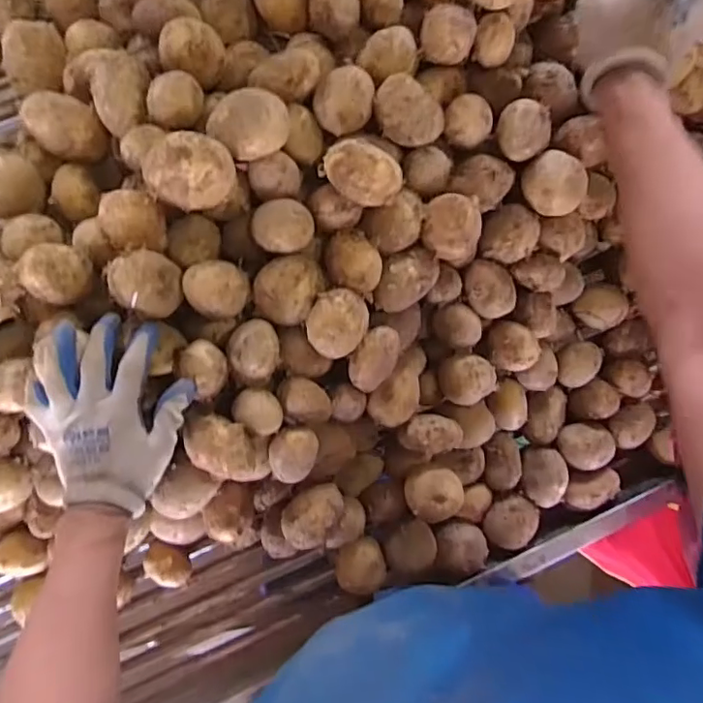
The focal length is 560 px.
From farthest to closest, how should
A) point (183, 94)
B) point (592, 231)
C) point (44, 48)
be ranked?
point (592, 231) > point (44, 48) > point (183, 94)

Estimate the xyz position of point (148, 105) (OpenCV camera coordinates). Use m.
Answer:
(-0.181, -0.220, 0.497)

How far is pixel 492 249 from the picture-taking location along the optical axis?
0.592m

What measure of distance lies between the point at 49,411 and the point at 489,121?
0.494 meters

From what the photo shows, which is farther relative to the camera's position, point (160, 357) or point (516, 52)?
point (516, 52)

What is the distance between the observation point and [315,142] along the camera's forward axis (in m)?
0.542

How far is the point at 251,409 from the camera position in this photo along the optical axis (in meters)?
0.526

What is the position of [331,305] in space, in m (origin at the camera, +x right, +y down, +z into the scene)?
(-0.018, -0.043, 0.515)

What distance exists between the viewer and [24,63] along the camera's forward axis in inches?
21.97

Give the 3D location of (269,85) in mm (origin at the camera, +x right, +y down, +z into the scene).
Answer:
(-75, -244, 509)

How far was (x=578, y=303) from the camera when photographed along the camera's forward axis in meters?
0.653

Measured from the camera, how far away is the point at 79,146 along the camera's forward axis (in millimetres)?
536

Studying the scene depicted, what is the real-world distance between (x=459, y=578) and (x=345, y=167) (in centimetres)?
45.3

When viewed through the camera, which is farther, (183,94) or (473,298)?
(473,298)

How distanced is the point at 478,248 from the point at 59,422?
444 millimetres

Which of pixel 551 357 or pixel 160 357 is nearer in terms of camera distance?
pixel 160 357

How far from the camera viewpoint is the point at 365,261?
52.6cm

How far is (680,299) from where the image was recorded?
379 millimetres

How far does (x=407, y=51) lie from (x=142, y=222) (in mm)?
298

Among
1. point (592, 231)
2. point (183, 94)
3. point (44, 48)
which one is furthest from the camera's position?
point (592, 231)

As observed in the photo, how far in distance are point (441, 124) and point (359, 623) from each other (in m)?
0.460

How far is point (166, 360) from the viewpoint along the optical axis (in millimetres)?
531

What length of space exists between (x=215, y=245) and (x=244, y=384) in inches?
5.54
